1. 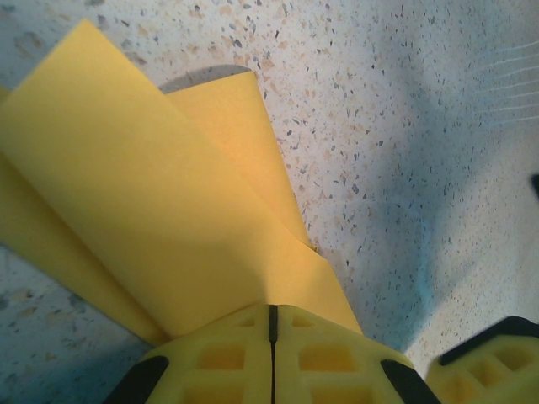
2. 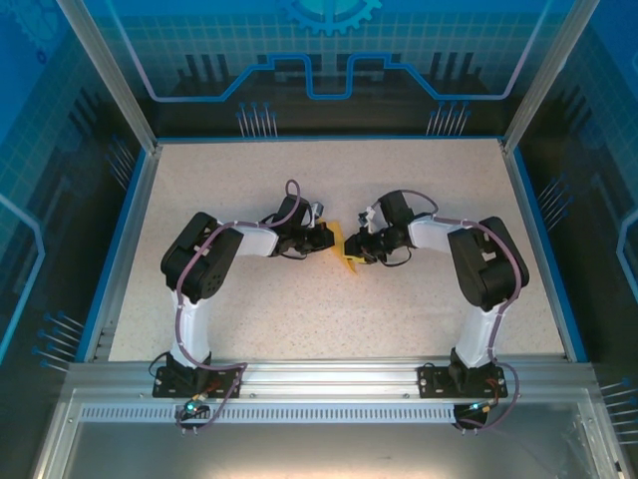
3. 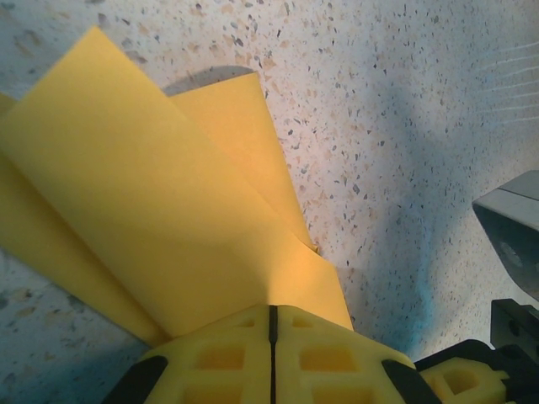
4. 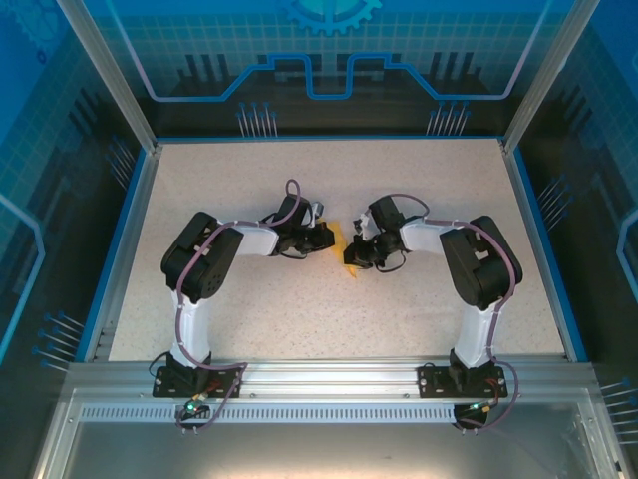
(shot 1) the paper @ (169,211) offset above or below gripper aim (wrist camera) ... 37 mm up.
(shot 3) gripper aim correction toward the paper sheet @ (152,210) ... 27 mm to the left, then 38 mm up.
